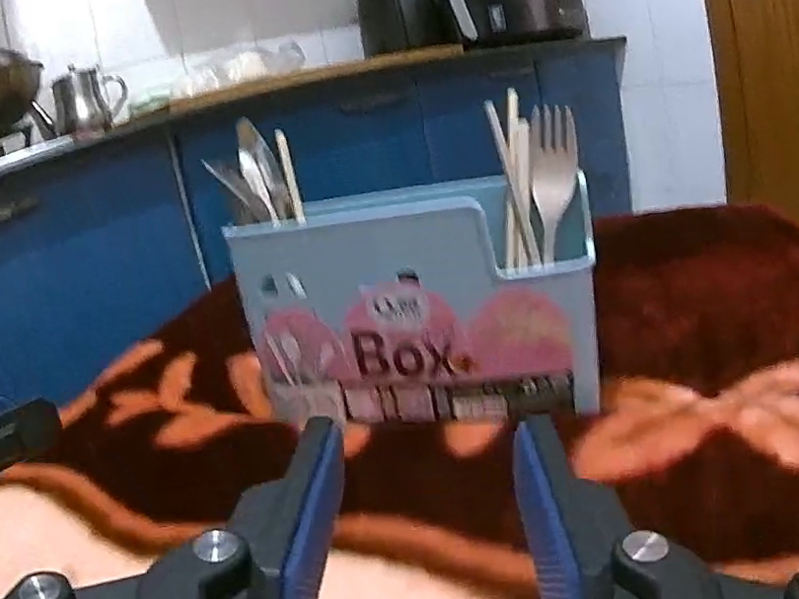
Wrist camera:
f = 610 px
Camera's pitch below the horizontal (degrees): 21°
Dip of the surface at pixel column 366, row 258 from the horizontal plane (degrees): 85°
